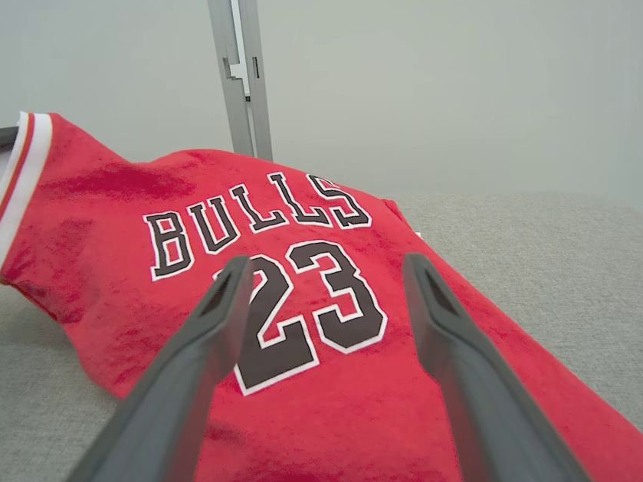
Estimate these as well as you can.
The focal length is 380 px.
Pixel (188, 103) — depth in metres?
0.712 m
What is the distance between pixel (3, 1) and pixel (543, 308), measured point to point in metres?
0.941 m
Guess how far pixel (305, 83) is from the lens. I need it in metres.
0.683 m
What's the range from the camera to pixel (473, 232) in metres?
0.376 m
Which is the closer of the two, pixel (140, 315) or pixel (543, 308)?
pixel (140, 315)
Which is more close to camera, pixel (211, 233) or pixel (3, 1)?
pixel (211, 233)
